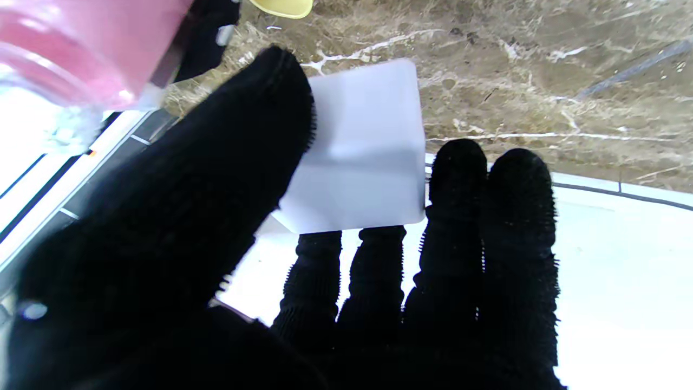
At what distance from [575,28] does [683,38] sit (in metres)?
0.082

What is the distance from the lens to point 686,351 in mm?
264

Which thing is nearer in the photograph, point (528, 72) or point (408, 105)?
point (408, 105)

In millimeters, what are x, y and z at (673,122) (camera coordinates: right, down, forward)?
(342, -81, 306)

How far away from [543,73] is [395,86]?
0.312 m

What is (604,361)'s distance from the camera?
27.9 cm

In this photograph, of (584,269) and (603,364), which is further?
(584,269)

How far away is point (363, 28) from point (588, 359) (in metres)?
0.424

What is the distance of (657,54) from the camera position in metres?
0.259

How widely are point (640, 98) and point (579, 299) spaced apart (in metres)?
0.219

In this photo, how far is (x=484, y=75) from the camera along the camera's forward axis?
1.126 feet

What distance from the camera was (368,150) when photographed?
0.291ft

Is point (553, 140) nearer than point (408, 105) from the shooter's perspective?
No

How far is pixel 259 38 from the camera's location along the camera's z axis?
425 mm

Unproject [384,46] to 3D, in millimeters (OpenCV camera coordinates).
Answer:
(41, -187, 361)

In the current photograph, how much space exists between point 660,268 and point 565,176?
0.160 metres

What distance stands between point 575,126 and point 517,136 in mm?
65

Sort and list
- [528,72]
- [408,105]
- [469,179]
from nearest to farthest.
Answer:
[408,105] < [469,179] < [528,72]

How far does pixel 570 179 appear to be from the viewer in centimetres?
42.4

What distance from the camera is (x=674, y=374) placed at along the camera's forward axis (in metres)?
0.258

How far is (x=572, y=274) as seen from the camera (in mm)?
336

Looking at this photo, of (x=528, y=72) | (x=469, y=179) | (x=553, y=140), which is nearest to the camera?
(x=469, y=179)

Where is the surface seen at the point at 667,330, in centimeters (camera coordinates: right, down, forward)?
(30.6, 12.7, 27.8)
